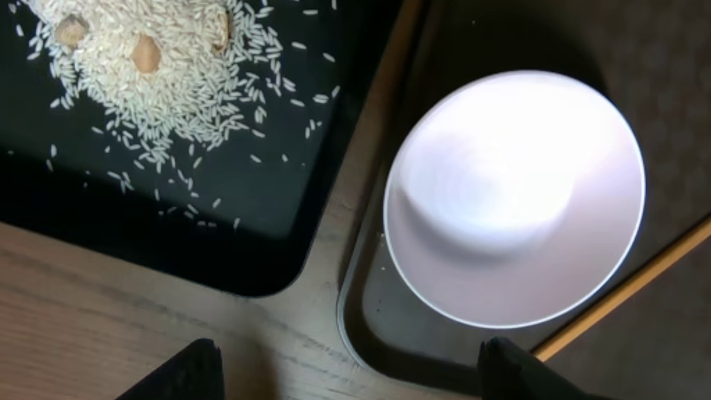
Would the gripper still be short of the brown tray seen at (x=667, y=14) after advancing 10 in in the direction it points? No
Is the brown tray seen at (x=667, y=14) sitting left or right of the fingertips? right
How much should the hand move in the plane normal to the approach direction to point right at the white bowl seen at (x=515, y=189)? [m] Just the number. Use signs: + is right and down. +0.090, +0.028
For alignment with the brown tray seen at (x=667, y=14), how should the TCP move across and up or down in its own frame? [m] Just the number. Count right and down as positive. +0.164, -0.058
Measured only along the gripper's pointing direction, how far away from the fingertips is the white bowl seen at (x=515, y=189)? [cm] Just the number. 15.0
